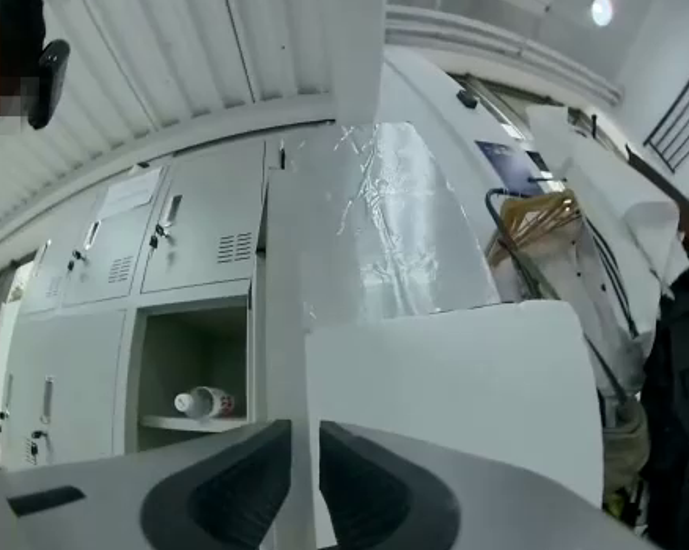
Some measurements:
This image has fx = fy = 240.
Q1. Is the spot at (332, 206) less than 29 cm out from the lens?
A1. No.

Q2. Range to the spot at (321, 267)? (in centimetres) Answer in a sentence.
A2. The spot at (321, 267) is at a depth of 47 cm.

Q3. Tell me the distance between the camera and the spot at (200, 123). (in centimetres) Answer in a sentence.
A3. From the viewpoint of this photo, the spot at (200, 123) is 130 cm away.

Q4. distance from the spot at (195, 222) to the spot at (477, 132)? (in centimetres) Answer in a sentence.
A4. The distance from the spot at (195, 222) to the spot at (477, 132) is 182 cm.

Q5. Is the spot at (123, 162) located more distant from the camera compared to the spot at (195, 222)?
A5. Yes.

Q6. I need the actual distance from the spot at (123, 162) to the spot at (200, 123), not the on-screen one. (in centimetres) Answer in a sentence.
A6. In the real scene, the spot at (123, 162) and the spot at (200, 123) are separated by 65 cm, point to point.

